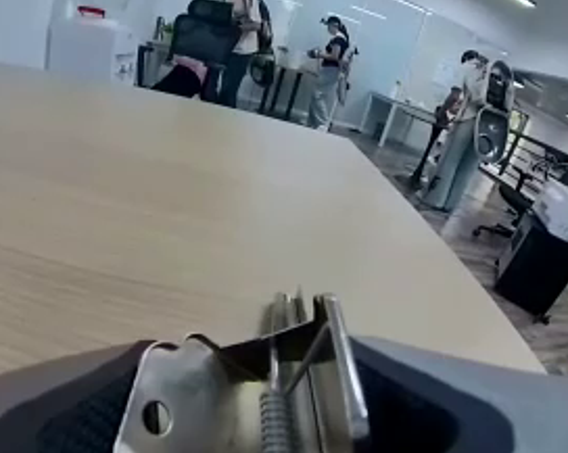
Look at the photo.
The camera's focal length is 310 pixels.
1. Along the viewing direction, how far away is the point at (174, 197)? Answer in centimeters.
Looking through the camera, the point at (174, 197) is about 23.3 cm away.
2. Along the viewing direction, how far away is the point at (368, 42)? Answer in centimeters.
Looking through the camera, the point at (368, 42) is about 456.3 cm away.
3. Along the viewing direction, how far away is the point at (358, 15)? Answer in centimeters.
Looking through the camera, the point at (358, 15) is about 434.8 cm away.
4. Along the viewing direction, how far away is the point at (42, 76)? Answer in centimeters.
Looking through the camera, the point at (42, 76) is about 43.3 cm away.
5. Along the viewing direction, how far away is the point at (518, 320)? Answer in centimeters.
Looking through the camera, the point at (518, 320) is about 163.5 cm away.
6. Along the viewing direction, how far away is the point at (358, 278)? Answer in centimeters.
Looking through the camera, the point at (358, 278) is about 21.7 cm away.
